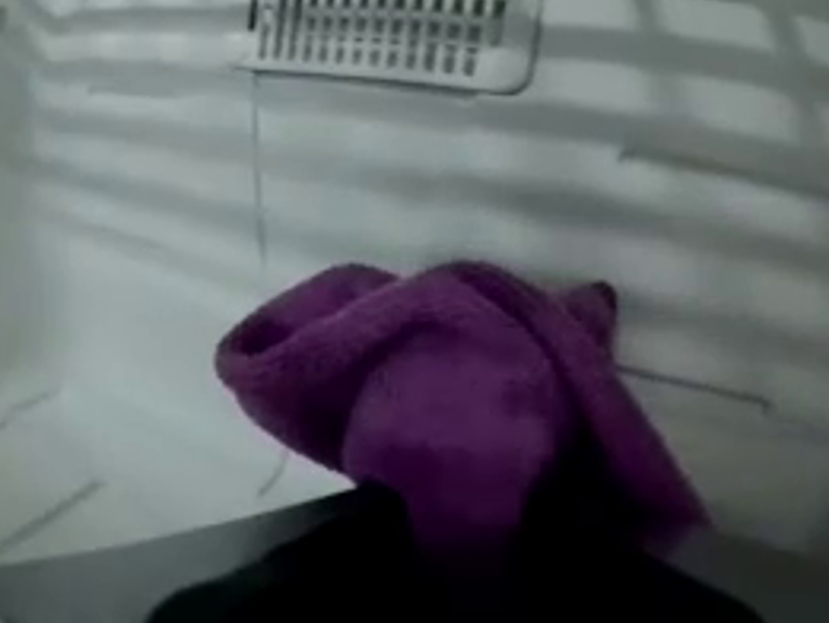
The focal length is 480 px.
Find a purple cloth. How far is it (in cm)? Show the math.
Location: (446, 386)
Edge pixels: (460, 265), (460, 561)
Apparent size = 561 - 265 = 296 px
Physical size ≈ 5.9 cm
Distance = focal length * physical size / apparent size = 480 * 5.9 / 296 = 9.6 cm
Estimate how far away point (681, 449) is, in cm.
13.1
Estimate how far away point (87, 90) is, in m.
0.165
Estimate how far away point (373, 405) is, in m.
0.090
